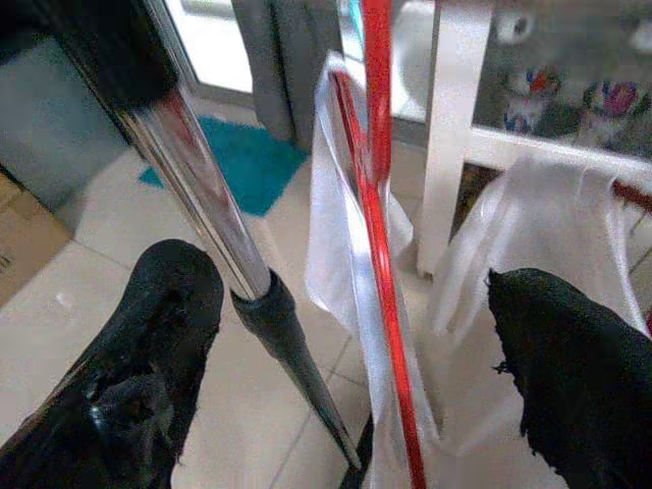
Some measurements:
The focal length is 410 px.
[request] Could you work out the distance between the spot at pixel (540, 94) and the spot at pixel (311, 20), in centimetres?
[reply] Roughly 48.5 cm
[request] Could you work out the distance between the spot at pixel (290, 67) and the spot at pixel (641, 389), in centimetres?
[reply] Roughly 100.9 cm
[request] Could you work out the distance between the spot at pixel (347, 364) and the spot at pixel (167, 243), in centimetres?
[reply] Roughly 85.4 cm
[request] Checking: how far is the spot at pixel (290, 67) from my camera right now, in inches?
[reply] Roughly 37.9 in
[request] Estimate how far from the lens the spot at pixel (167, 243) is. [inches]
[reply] Roughly 4.0 in
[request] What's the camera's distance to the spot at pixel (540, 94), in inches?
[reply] Roughly 25.6 in
